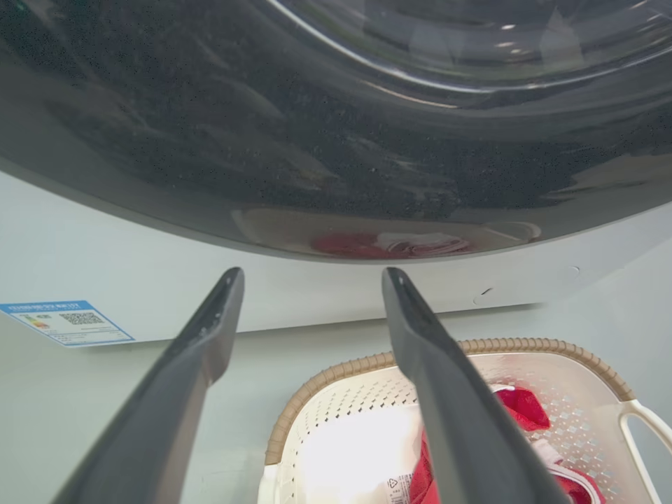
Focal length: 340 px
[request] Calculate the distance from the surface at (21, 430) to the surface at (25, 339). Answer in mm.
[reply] 92 mm
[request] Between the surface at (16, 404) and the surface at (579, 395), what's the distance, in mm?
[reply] 521 mm
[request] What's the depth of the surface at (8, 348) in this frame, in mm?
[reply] 321 mm
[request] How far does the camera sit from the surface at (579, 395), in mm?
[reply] 286 mm
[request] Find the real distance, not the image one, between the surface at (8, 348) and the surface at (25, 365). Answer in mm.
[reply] 27 mm
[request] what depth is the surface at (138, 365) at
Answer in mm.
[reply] 345 mm
